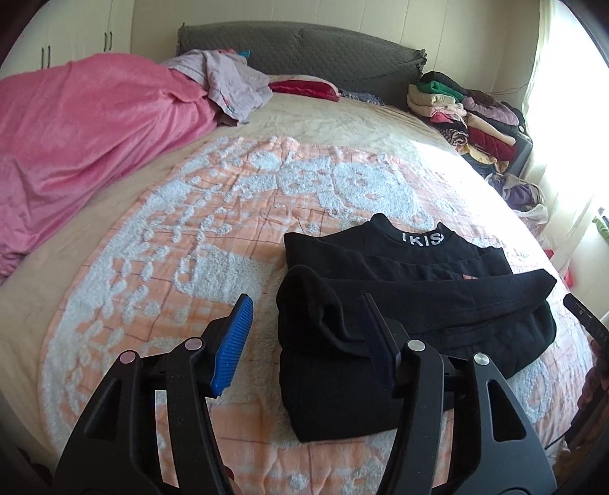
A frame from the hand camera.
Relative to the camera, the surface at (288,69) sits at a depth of 151.7 centimeters.
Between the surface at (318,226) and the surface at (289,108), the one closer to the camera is the surface at (318,226).
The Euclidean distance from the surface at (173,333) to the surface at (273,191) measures 27.4 centimeters.
